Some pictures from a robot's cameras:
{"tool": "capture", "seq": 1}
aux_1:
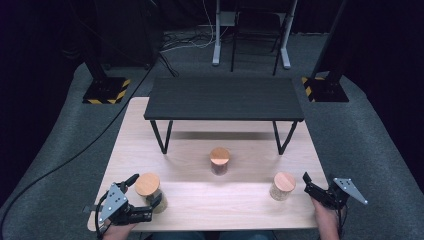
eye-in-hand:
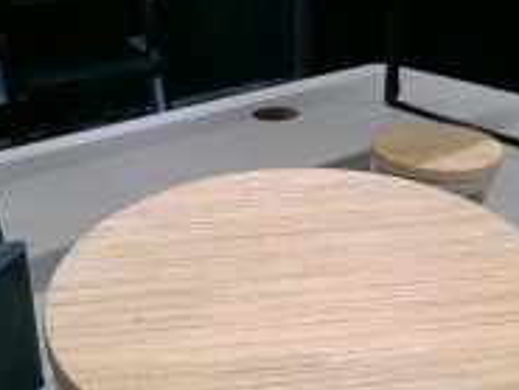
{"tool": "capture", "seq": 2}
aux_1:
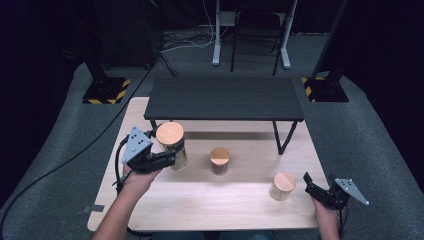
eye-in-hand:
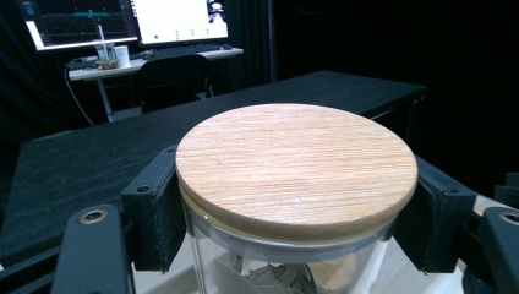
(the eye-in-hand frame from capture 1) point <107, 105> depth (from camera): 243 cm.
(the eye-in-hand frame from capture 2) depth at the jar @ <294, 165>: 6 cm.
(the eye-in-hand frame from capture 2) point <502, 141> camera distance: 96 cm.
